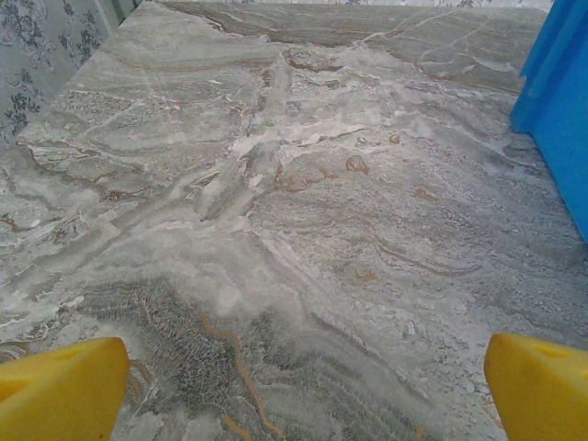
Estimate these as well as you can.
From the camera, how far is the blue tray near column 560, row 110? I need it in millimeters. 189 millimeters
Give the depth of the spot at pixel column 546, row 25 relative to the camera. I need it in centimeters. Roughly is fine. 18 centimeters
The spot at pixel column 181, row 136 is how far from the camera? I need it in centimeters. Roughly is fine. 24 centimeters
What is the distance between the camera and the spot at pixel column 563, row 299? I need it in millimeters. 160 millimeters
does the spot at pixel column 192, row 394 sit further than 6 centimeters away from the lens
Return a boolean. true
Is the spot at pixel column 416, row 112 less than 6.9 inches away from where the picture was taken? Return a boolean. false
